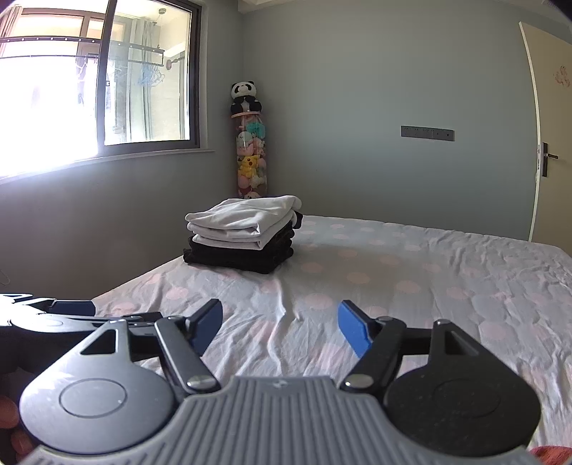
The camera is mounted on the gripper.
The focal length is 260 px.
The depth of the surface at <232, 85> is 2.08 m.
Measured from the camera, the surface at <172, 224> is 1.80 m away.
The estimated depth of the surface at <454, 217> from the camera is 1.73 m.
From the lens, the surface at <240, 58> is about 2.08 m away.
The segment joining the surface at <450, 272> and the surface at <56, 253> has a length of 1.82 m.
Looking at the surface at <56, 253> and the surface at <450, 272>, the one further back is the surface at <56, 253>.
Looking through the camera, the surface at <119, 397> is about 0.04 m away.
